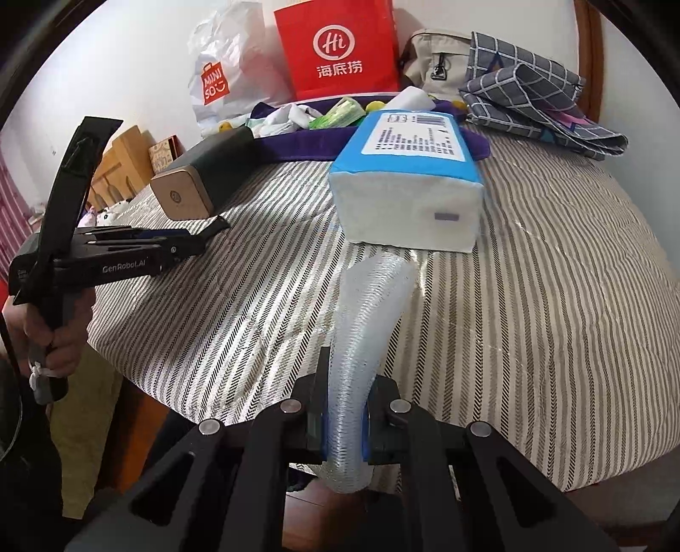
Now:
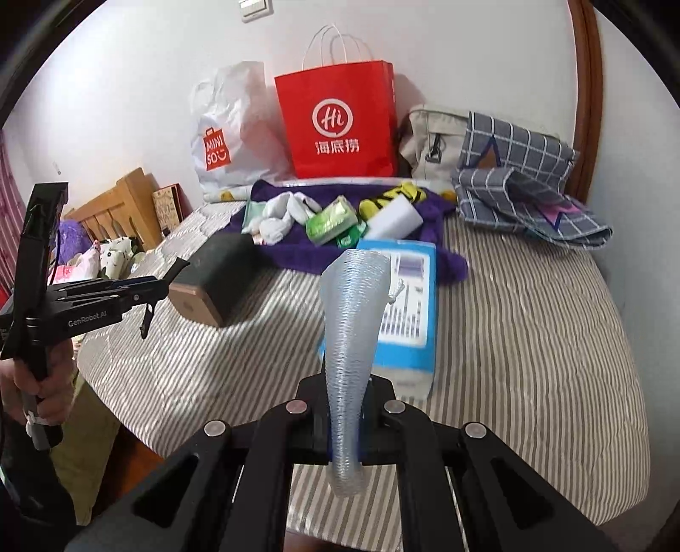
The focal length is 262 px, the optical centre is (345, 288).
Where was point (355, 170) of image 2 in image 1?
[359, 89]
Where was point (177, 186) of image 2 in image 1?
[174, 137]
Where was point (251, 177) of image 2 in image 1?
[251, 104]
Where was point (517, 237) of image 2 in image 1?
[533, 142]
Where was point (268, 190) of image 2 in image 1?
[268, 111]
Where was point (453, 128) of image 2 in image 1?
[457, 48]
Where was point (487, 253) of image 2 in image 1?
[506, 148]
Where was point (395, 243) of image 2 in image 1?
[410, 111]
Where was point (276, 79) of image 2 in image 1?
[276, 13]
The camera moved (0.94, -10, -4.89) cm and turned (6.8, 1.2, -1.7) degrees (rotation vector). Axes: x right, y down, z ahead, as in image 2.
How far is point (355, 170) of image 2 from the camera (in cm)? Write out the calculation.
In image 1: (359, 89)
Lens distortion: too large to triangulate
Depth by eye ≈ 51.9 cm
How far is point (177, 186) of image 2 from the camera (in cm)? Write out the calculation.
In image 1: (174, 137)
Lens distortion: too large to triangulate
Depth by eye ≈ 78.4 cm
